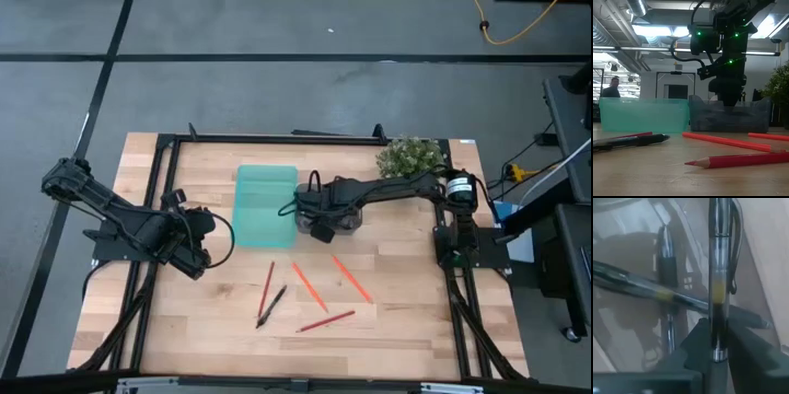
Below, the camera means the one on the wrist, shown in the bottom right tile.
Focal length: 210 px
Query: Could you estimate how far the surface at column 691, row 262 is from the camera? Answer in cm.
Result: 13.7
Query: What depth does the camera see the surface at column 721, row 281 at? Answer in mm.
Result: 94
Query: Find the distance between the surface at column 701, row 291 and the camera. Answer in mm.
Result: 141
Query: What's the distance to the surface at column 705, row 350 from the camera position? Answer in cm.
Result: 7.3
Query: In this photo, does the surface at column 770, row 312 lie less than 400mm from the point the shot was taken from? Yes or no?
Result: Yes.
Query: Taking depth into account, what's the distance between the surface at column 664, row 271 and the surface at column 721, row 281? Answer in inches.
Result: 1.9
